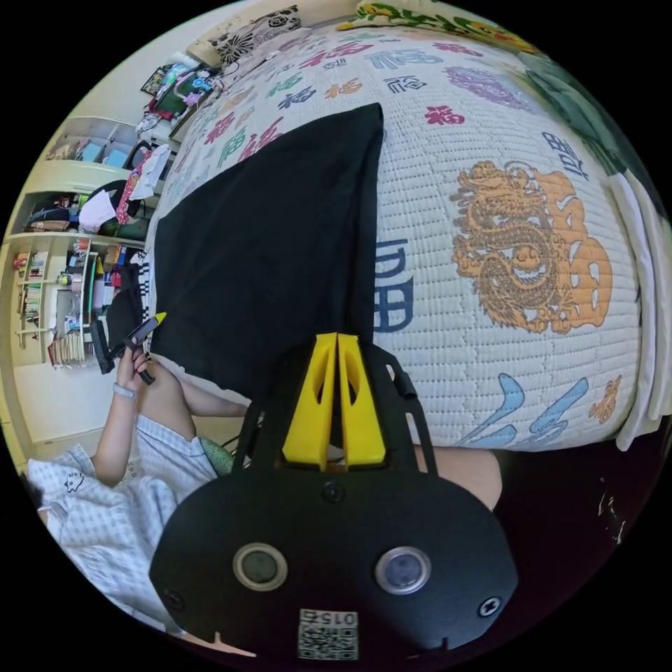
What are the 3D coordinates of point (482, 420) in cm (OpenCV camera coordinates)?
(12.8, 7.0, 13.6)

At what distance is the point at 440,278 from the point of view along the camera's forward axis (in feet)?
0.486

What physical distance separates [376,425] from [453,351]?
11.6 centimetres

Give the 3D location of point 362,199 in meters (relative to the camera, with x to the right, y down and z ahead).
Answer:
(0.026, -0.142, 0.167)

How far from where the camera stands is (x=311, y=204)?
0.190 m

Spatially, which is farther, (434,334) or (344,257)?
(344,257)

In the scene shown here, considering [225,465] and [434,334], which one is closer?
[434,334]

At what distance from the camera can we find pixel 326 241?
0.191 m

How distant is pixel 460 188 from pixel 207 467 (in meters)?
0.614

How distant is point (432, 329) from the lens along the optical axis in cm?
15.3

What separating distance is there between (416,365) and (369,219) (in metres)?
0.144

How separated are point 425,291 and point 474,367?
0.076 metres

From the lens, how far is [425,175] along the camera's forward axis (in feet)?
0.460

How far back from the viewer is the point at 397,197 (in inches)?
6.14

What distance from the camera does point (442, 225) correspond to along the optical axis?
0.142 meters

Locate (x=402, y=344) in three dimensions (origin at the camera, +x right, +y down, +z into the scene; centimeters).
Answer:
(5.7, 0.4, 16.5)

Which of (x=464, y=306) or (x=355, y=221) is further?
(x=355, y=221)

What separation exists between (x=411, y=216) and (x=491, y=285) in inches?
3.68

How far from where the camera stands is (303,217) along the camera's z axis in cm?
19.6

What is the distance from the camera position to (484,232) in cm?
12.6

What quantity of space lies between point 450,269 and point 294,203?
0.186m
